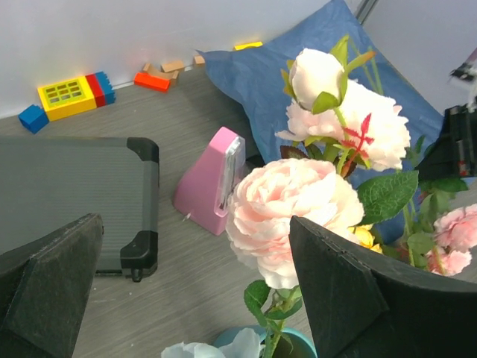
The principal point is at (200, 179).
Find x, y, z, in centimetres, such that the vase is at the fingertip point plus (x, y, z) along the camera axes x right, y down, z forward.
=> (10.1, 13.9, 15.8)
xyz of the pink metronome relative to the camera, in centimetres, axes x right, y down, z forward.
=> (1.4, -0.1, 46.8)
